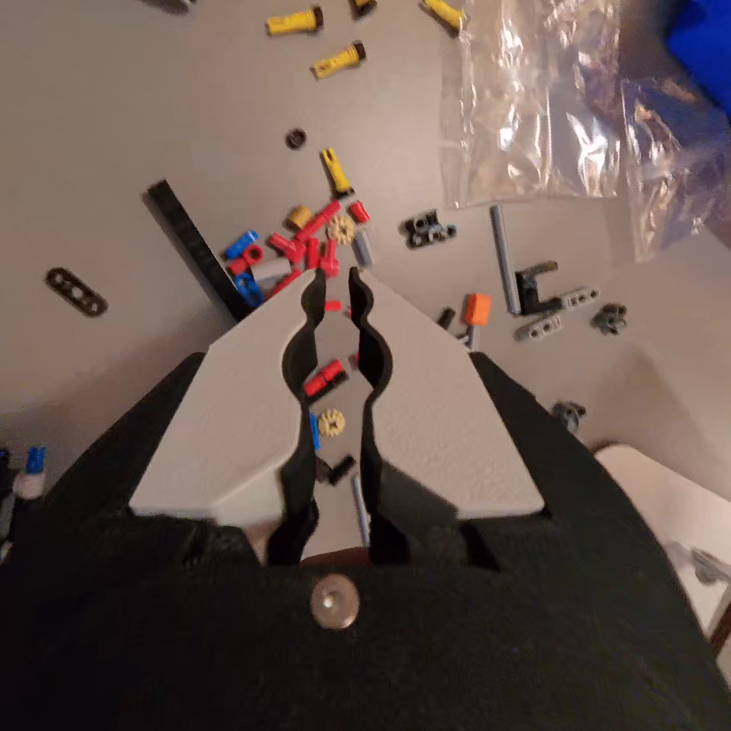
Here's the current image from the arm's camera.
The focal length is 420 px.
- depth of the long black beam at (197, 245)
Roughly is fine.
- ~6 inches
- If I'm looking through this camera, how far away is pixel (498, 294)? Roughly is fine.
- ~9 inches
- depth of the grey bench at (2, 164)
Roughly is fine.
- ~5 inches
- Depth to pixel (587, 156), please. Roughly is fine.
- ~8 inches
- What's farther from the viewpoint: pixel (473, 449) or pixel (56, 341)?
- pixel (56, 341)
